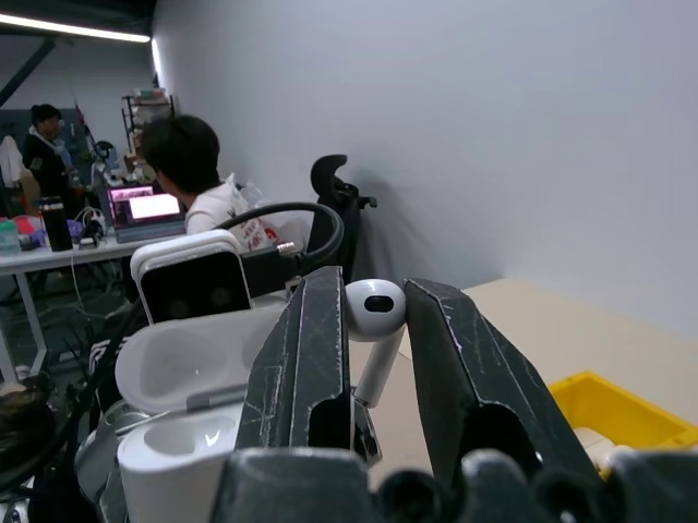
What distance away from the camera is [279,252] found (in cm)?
21.5

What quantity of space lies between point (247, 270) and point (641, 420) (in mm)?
430

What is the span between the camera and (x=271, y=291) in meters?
0.20

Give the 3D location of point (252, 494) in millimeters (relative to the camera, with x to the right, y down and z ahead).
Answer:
(-10, 25, 45)

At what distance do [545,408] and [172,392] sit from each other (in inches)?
4.49

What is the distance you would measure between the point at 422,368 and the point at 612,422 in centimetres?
46.3

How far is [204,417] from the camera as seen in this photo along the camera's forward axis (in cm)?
13.6

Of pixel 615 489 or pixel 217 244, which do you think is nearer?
pixel 615 489

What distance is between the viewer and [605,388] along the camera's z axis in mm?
434

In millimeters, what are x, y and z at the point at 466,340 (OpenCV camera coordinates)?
(20, 13, 69)

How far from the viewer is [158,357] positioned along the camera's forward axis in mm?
147

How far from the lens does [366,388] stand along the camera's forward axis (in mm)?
122

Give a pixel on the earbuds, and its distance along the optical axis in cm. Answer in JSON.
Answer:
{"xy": [371, 314], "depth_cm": 9.5}

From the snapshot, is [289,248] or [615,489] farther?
[289,248]

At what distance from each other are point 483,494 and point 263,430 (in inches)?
1.13

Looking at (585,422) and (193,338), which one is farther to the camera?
(585,422)

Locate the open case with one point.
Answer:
(183, 441)

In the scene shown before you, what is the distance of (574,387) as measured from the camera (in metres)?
0.42

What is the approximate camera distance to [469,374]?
0.06 m
